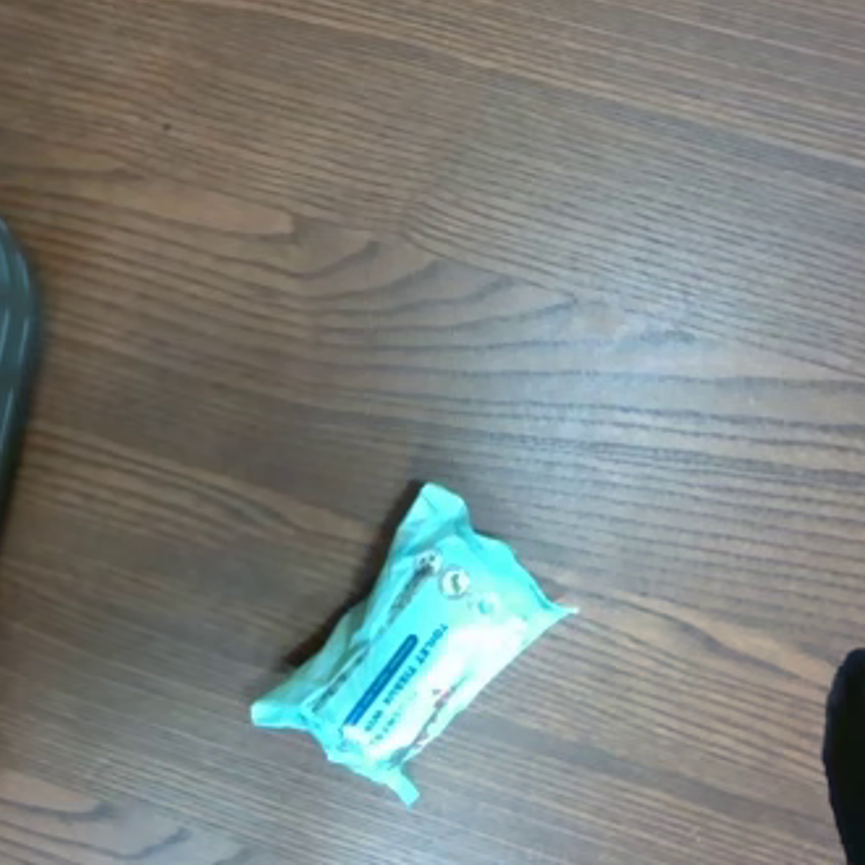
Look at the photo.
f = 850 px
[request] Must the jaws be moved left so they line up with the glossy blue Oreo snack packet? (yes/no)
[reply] No
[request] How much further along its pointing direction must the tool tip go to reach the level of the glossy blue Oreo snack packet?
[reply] 207 mm
